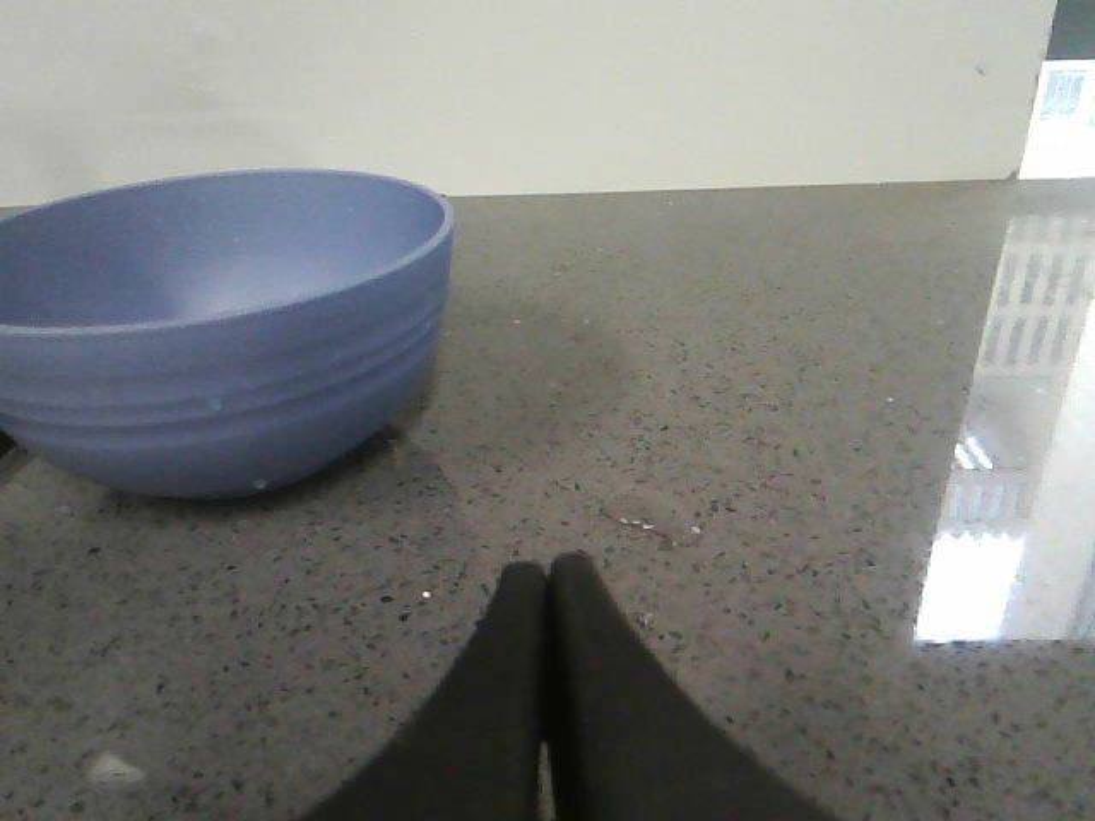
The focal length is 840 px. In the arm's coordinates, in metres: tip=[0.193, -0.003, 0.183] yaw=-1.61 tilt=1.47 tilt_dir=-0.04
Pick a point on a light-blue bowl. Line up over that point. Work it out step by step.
Light-blue bowl: pixel (211, 332)
Where the gripper would land: below the picture
Error right in the picture ~ -0.075 m
Error up in the picture ~ 0.087 m
Picture right, in the arm's axes = (cos(yaw), sin(yaw)) = (cos(-1.61), sin(-1.61)) = (-0.039, -0.999)
Picture up, in the arm's axes = (-sin(yaw), cos(yaw)) = (0.999, -0.039)
Move = error right * picture right + error up * picture up = -0.075 * (-0.039, -0.999) + 0.087 * (0.999, -0.039) = (0.090, 0.072) m
New position = tip + move = (0.193, -0.003) + (0.090, 0.072) = (0.283, 0.069) m
Distance to move = sqrt(0.090**2 + 0.072**2) = 0.115 m
Lined up before the move (within 0.02 m)? 0.115 >= 0.02, so no
